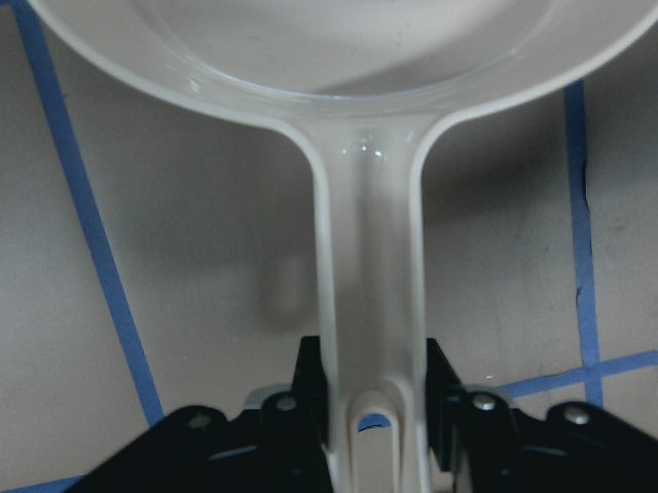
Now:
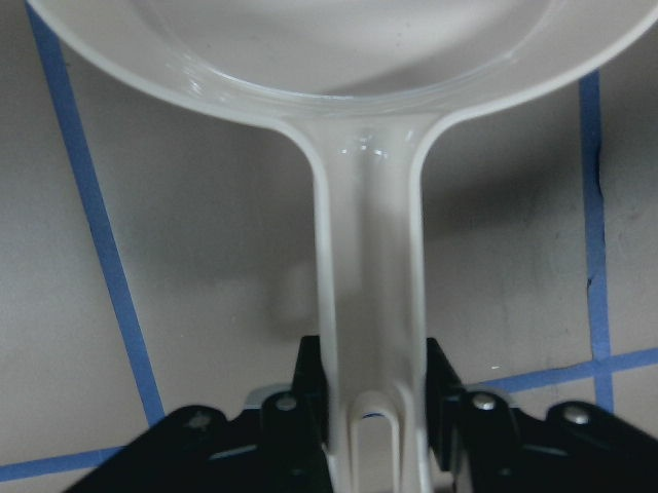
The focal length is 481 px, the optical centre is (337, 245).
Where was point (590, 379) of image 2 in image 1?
[581, 384]
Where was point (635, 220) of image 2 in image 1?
[621, 231]
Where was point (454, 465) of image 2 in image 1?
on the gripper
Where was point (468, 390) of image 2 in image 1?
on the gripper
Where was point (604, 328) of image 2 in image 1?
[593, 335]
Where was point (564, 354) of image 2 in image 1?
[556, 362]
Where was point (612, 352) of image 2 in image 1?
[601, 358]
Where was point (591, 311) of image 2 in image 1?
[580, 320]
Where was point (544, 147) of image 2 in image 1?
[532, 164]
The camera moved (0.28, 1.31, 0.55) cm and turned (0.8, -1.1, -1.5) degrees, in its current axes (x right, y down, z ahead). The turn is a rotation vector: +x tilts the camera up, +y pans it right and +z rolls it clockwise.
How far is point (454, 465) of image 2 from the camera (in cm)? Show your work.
In image 1: it moves with the camera, so can't triangulate
Depth by eye ~ 11.2 cm
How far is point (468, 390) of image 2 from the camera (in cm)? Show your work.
In image 1: it moves with the camera, so can't triangulate
Depth by eye ~ 11.6 cm
